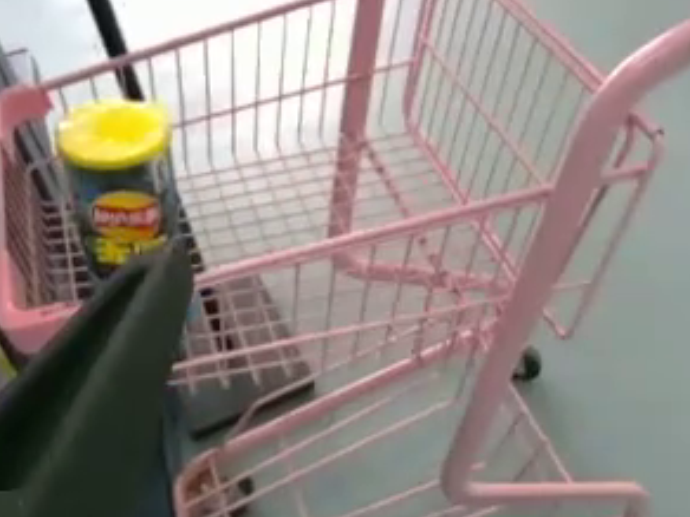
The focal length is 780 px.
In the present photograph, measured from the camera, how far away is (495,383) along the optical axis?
2.152 feet

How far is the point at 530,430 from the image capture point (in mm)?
1261

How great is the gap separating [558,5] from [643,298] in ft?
4.269

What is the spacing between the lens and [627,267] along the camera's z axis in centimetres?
150.0

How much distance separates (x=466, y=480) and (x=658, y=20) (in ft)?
6.545

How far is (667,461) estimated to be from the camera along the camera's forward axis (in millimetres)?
1212

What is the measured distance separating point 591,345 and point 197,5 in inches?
68.62

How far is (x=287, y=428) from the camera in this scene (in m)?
1.222

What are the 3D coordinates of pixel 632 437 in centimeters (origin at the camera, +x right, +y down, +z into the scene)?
(48.0, 30.2, 124.6)

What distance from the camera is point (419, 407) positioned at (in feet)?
4.181

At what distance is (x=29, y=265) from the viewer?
2.036 ft

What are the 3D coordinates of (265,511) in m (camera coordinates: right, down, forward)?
(-0.114, 0.376, 1.148)

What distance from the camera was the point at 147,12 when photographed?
2.520 meters

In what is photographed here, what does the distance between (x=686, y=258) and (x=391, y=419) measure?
0.711 meters

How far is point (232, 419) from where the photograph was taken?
4.182 feet

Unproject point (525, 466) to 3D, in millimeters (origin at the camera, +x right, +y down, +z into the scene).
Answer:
(293, 338, 1219)

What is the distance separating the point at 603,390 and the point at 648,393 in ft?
0.259
